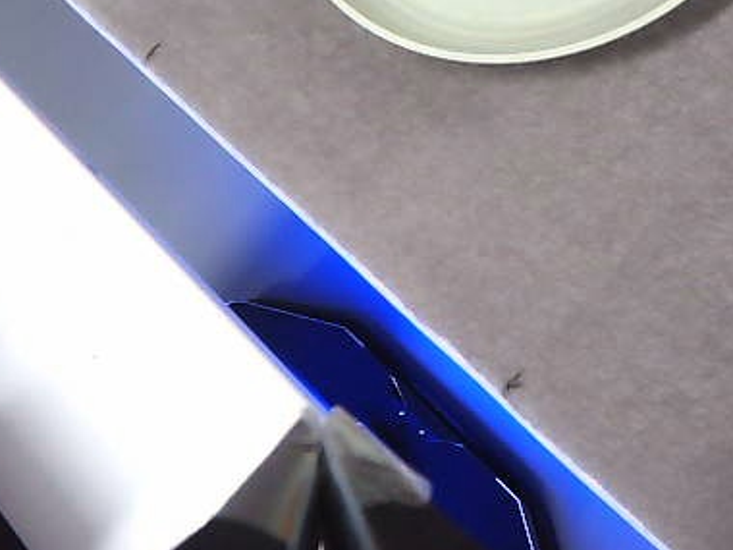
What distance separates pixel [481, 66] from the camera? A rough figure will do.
14 in
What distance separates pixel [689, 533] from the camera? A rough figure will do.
12 in
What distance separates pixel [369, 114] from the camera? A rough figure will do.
14 in
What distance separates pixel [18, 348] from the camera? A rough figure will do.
15 in
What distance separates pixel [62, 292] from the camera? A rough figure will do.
15 in
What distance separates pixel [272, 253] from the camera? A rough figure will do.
47 in
